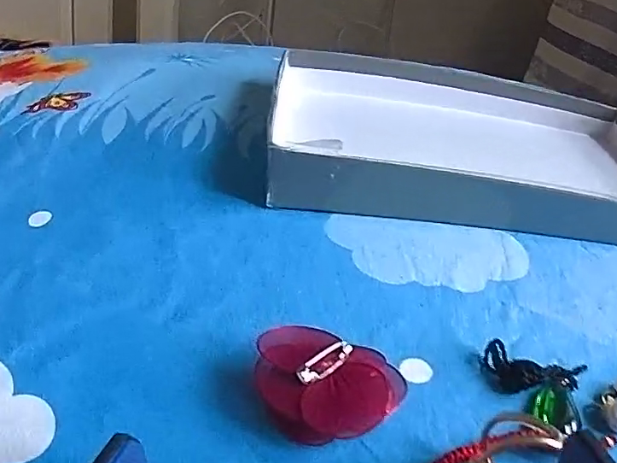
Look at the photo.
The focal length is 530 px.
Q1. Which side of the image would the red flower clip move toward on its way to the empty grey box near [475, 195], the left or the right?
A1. right

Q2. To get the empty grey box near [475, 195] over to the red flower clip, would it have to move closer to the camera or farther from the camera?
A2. closer

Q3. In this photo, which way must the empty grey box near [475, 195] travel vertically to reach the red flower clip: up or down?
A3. down

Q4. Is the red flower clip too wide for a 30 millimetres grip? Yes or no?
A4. yes

